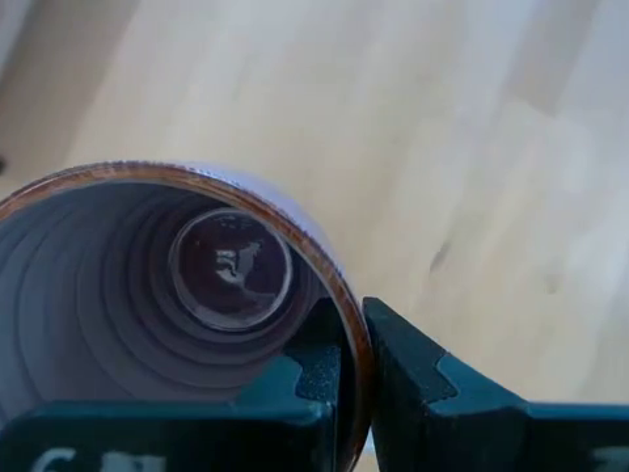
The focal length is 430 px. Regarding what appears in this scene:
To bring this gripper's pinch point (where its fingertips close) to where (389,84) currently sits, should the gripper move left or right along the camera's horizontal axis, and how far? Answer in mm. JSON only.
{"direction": "right", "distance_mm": 41}

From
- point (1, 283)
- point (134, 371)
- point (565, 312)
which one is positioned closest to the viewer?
point (1, 283)

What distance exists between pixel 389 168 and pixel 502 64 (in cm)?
11.1

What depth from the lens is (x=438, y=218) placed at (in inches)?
11.27

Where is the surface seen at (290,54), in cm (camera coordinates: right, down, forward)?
(-1.5, -11.5, 26.9)

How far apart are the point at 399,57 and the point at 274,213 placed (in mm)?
242

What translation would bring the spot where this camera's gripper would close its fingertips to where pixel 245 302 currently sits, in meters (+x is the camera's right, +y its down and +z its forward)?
(-0.031, 0.001, 0.029)

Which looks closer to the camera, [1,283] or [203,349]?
[1,283]

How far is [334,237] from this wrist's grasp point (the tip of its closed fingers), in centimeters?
16.5

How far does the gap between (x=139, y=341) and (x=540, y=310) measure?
275mm

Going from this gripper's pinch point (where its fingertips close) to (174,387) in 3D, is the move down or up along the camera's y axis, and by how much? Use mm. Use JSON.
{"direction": "down", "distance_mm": 25}

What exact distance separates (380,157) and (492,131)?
0.083 m

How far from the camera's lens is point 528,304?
0.980ft

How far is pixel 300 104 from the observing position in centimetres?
27.0

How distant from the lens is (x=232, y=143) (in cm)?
26.2

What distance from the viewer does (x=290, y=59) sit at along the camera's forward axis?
0.269 m

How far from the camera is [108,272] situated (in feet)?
0.403

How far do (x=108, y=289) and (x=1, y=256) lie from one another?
0.033 metres

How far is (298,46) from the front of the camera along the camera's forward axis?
0.884 ft

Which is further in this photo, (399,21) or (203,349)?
(399,21)

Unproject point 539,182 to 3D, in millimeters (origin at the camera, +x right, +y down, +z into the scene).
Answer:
(158, -37, 300)

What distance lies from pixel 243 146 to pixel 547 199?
0.215 m

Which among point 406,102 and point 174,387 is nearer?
point 174,387

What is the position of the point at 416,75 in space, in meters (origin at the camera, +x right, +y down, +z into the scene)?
(0.068, -0.107, 0.284)

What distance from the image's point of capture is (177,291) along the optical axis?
13.7 centimetres

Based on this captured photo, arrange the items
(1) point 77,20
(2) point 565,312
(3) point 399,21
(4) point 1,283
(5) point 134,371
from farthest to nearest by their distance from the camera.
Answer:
(2) point 565,312 → (3) point 399,21 → (1) point 77,20 → (5) point 134,371 → (4) point 1,283

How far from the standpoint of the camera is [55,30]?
24.4cm
